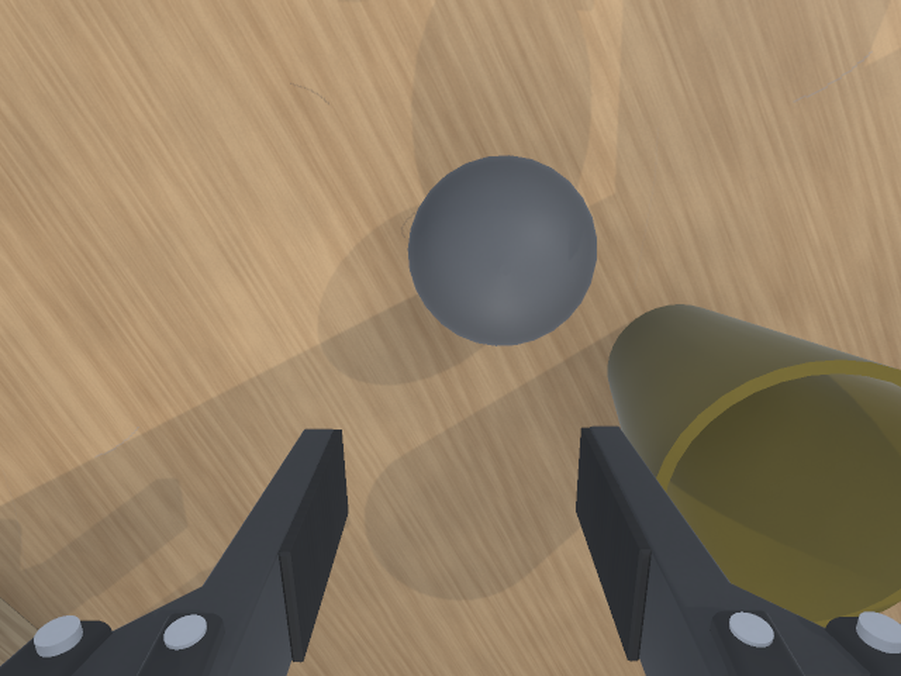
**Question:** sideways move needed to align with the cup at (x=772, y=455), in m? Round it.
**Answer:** Right: 0.10 metres

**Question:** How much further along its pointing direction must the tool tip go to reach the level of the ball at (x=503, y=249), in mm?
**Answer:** 32 millimetres

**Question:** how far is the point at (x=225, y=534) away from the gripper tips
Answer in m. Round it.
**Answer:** 0.16 metres

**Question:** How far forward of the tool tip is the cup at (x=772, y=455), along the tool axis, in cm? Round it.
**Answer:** 5 centimetres

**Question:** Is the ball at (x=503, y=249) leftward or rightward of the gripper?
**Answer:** Right

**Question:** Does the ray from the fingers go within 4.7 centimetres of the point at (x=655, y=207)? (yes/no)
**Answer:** No

